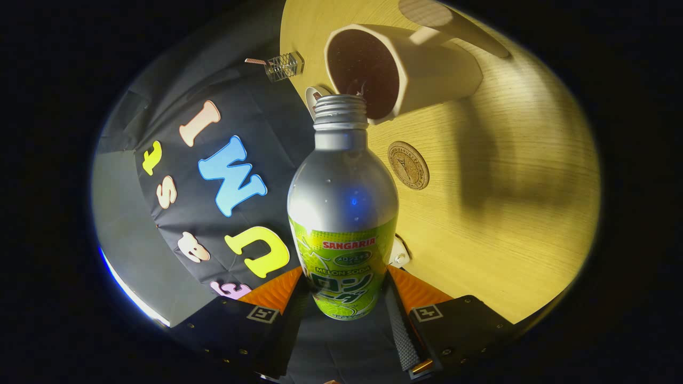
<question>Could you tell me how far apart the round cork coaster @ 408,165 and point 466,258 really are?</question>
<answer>Roughly 25.1cm.</answer>
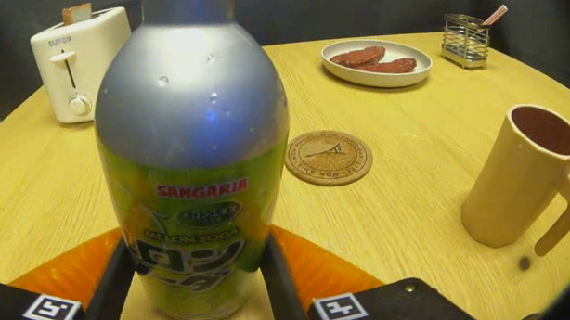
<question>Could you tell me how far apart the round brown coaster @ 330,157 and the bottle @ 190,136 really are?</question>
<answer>Roughly 25.1cm.</answer>
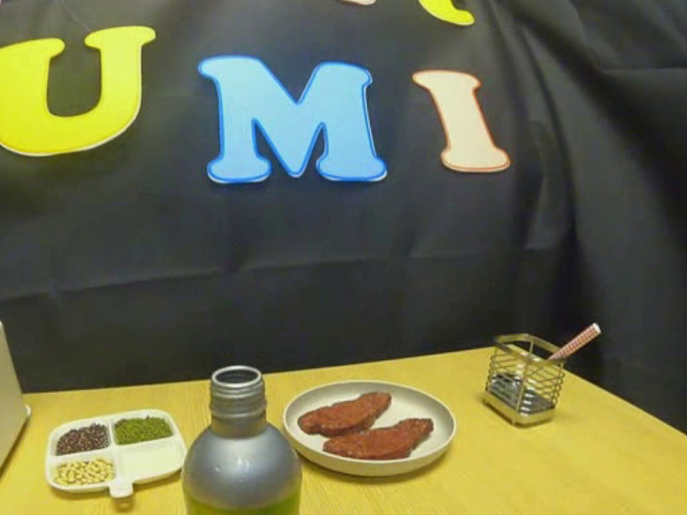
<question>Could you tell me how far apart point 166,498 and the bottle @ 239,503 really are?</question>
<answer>Roughly 23.5cm.</answer>
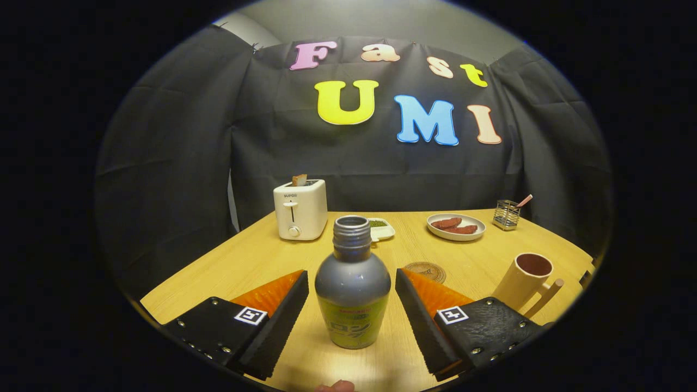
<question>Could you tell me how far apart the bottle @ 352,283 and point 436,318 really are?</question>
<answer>Roughly 6.4cm.</answer>
